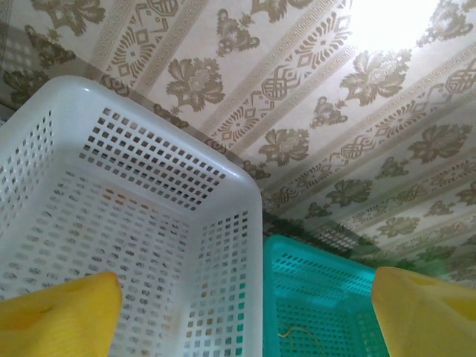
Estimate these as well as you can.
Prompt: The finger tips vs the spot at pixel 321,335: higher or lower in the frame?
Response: higher

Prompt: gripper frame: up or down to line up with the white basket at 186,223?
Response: down

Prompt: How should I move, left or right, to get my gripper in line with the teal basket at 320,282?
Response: right

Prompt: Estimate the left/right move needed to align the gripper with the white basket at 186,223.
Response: left by 0.079 metres

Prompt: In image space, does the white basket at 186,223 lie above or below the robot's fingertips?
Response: above

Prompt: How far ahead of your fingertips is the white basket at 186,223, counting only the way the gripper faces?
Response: 0.270 metres

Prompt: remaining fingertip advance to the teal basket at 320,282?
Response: 0.283 metres

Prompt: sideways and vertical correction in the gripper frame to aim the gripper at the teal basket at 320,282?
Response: right by 0.128 metres / down by 0.289 metres

